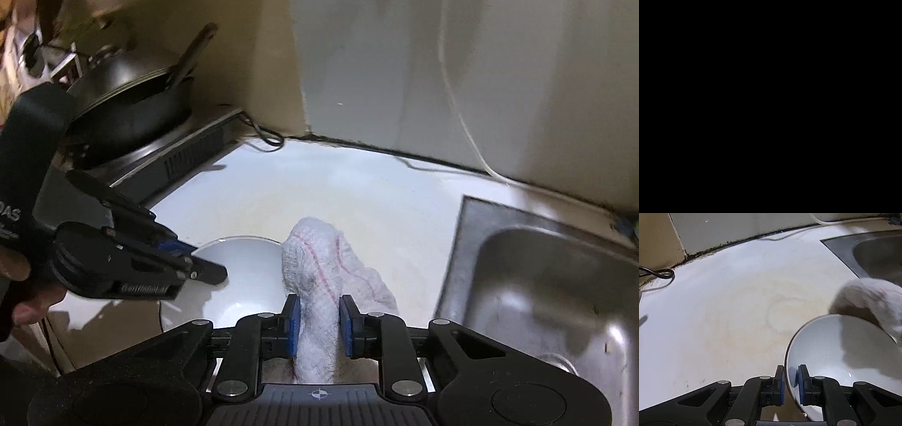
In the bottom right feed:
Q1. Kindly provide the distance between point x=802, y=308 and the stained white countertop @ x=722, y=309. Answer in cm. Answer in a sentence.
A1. Going straight from point x=802, y=308 to the stained white countertop @ x=722, y=309 covers 13 cm.

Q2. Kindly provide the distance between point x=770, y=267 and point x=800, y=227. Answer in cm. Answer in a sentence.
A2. Going straight from point x=770, y=267 to point x=800, y=227 covers 18 cm.

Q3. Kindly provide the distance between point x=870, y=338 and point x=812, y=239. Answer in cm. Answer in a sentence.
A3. Going straight from point x=870, y=338 to point x=812, y=239 covers 32 cm.

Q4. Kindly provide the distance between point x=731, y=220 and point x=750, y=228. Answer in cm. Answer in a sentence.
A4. Going straight from point x=731, y=220 to point x=750, y=228 covers 5 cm.

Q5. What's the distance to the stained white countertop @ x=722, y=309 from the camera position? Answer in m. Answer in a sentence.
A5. The range from the camera to the stained white countertop @ x=722, y=309 is 0.30 m.

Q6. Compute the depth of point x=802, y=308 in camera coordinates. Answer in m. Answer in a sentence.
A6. Looking through the camera, point x=802, y=308 is about 0.28 m away.

